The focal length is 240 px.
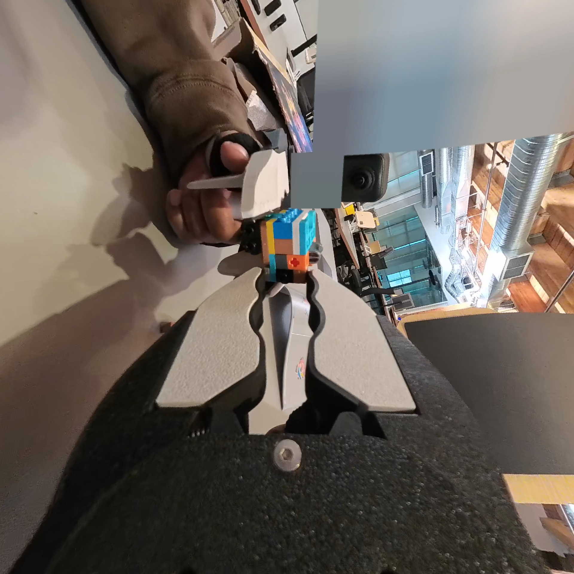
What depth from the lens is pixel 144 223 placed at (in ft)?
0.659

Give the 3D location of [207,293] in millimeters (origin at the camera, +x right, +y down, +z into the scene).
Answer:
(-81, 7, 244)

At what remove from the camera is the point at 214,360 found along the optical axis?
0.243ft

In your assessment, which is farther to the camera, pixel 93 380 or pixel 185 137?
pixel 185 137

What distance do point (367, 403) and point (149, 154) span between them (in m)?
0.270

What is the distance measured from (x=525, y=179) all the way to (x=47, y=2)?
12.792 feet

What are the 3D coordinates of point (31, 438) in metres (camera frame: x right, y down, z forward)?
(-0.120, 0.071, 0.113)

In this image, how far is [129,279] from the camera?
0.577ft

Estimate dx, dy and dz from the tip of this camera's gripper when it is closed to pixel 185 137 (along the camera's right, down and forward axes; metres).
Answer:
(-0.091, -0.126, 0.071)

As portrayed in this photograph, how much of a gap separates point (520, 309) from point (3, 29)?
642.4 cm

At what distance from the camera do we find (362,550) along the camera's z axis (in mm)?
39

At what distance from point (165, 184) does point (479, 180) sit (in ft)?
21.009

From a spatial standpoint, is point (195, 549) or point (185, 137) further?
point (185, 137)

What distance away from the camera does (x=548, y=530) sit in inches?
171.68

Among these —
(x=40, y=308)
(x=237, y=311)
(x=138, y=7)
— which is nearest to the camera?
(x=237, y=311)

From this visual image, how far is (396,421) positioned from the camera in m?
0.061

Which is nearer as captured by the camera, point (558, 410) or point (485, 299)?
point (558, 410)

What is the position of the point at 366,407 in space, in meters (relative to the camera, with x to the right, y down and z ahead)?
(0.021, 0.032, 0.063)

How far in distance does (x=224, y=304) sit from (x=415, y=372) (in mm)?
72

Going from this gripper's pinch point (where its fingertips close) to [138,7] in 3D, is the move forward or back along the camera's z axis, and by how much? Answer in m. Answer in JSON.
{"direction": "forward", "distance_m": 0.041}

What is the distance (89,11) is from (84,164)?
129mm

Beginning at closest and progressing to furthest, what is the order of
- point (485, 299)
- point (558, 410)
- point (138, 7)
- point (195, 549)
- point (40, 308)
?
point (195, 549) → point (40, 308) → point (138, 7) → point (558, 410) → point (485, 299)

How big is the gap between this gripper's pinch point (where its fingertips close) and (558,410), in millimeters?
613

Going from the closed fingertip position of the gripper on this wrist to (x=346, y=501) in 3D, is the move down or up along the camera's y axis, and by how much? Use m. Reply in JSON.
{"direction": "down", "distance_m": 0.047}

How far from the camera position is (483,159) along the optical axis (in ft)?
14.917

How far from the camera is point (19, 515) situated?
10.4 cm

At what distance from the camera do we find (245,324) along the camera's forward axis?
88 mm
